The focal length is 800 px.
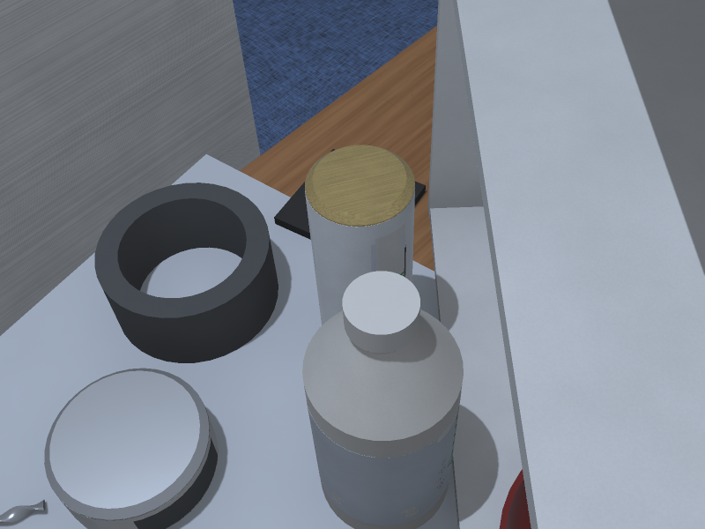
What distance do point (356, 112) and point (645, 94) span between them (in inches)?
13.12

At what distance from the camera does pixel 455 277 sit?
49.9 centimetres

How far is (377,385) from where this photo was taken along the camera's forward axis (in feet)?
1.04

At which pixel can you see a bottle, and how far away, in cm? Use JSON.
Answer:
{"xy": [383, 405], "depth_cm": 31.9}

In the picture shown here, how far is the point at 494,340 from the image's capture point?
47.0 centimetres

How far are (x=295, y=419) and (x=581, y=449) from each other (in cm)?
26.0

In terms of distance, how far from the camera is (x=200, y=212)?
506 millimetres

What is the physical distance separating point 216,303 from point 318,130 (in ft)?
0.67

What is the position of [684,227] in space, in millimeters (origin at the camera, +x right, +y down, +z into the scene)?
(107, -12, 259)

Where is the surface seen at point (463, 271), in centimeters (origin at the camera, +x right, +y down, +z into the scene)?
(6.9, 0.5, 50.2)

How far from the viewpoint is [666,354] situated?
23.1cm

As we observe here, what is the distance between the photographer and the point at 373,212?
1.208 ft

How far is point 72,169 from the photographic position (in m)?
0.87

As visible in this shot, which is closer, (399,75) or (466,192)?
(466,192)

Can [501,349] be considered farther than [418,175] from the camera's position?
No

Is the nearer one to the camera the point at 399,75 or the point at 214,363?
the point at 214,363

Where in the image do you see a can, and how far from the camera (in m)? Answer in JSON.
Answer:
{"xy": [131, 451], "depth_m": 0.407}

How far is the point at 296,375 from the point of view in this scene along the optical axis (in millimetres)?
471

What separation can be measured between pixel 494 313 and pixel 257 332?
0.14 m
